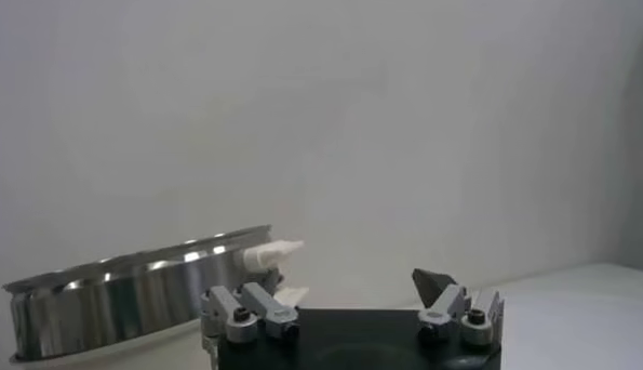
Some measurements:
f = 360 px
Query: From where the camera is, is pixel x=149, y=80 the more distant one compared to the steamer wall @ x=132, y=278? True or false?
Result: true
Query: What's the distance from my viewpoint to pixel x=495, y=221?
Result: about 714 millimeters
Query: I want to know how far pixel x=132, y=331 is from the camera.
Result: about 307 millimeters
Query: what depth is pixel x=225, y=241 at
Result: about 367 millimeters
Query: Find the depth of pixel x=470, y=236.
Result: about 715 millimeters
Query: Is pixel x=123, y=163 at less than 1400 millimeters from the camera? True or false?
Result: true
Query: depth of pixel x=340, y=10
Result: about 767 millimeters
Query: how far away is pixel x=340, y=10 from the steamer wall @ x=132, y=278
Result: about 673 millimeters
